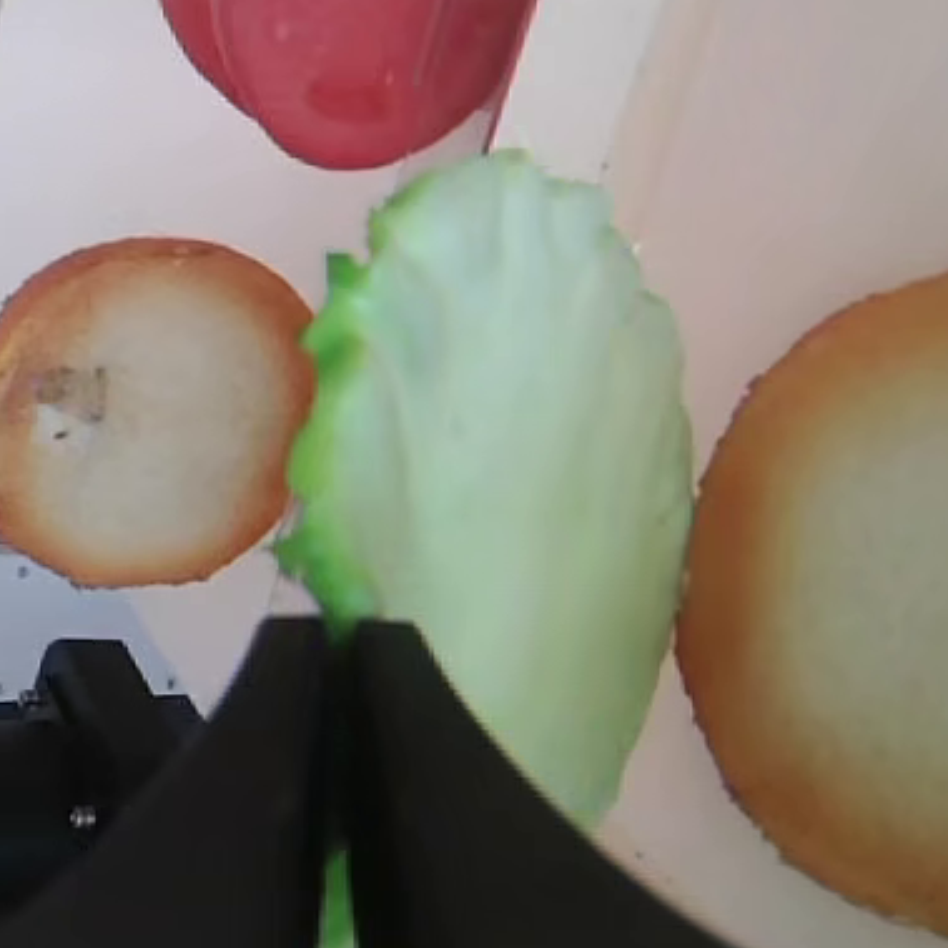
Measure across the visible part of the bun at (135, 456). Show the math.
Actual span ≈ 8.9 cm
Opposite edges: (135, 239), (135, 583)
Span in pixels = 583 − 239 = 344 px
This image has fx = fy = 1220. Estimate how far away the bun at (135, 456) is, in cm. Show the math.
Distance = focal length × actual span ÷ span in pixels = 1220 × 8.9 ÷ 344 = 31.6 cm
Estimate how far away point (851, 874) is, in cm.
18.2
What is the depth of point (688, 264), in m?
0.234
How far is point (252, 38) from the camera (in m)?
0.241
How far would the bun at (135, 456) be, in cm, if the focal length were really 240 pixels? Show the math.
Distance = focal length × actual span ÷ span in pixels = 240 × 8.9 ÷ 344 = 6.2 cm
